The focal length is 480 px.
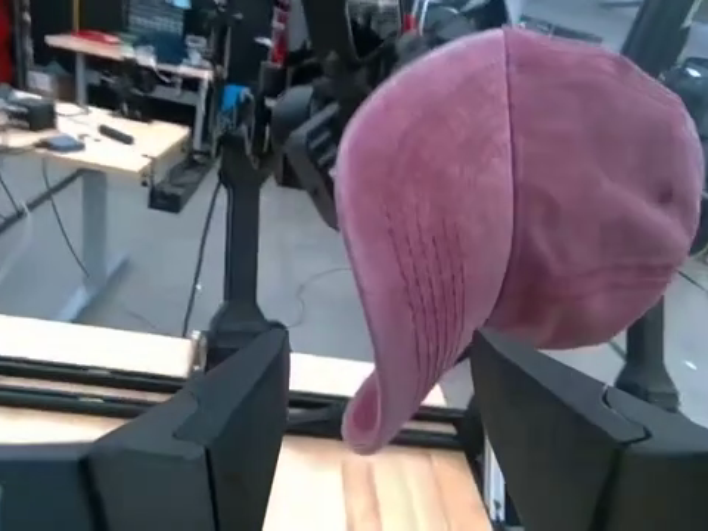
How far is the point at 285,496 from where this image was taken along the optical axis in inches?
23.22

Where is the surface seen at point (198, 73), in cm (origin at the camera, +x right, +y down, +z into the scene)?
(-132.1, -163.2, 400.4)

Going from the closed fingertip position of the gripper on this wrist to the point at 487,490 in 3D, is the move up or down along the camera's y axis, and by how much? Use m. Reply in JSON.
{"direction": "down", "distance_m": 0.295}

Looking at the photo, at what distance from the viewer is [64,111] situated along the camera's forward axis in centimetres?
206.0

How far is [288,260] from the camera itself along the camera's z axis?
3.170m

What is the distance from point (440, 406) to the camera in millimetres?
786

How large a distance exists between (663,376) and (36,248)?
279.6 centimetres

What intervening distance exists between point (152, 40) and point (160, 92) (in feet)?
1.694

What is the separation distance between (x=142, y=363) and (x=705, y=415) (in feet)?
9.286

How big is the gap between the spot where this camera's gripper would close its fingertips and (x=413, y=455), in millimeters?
654

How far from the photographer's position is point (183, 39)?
13.474 ft

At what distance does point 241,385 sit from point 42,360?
0.735m

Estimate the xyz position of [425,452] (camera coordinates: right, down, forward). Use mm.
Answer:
(107, 280, 716)

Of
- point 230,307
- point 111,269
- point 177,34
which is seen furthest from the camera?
point 177,34

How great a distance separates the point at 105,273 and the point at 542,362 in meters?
2.554

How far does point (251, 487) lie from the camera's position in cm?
7.6

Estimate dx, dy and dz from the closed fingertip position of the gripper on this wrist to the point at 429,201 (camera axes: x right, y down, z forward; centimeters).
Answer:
(1.5, -3.9, 3.2)

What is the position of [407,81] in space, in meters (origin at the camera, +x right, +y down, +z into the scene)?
(0.016, -0.054, 0.141)

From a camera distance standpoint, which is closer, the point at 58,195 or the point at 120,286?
the point at 120,286

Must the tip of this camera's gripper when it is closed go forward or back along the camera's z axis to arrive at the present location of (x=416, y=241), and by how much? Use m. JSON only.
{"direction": "forward", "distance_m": 0.032}

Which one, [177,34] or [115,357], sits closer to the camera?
[115,357]

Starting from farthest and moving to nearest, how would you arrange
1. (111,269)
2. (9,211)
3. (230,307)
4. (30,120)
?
(9,211), (111,269), (30,120), (230,307)

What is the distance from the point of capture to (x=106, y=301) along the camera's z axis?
7.372ft

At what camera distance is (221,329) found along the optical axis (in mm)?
585

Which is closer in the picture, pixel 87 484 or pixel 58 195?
pixel 87 484

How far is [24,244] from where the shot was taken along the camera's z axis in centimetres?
249.7

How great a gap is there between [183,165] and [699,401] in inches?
116.20
